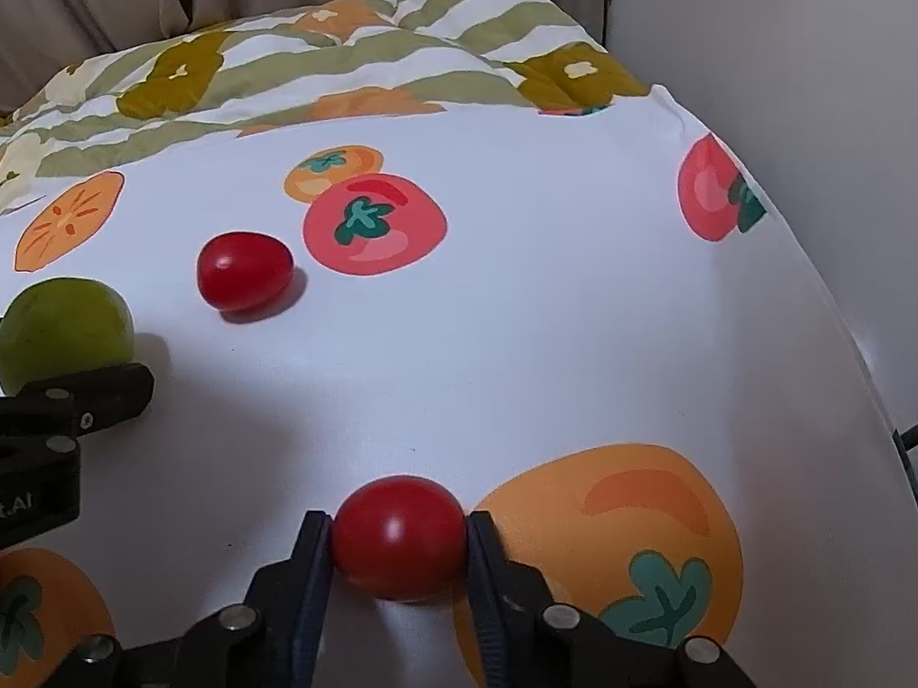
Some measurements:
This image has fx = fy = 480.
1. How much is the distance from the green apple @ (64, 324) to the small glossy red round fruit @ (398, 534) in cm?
11.7 cm.
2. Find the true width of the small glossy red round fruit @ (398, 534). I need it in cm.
3.2 cm.
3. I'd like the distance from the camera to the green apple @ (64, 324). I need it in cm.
12.1 cm.
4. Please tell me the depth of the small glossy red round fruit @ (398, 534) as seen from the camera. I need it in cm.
10.5 cm.
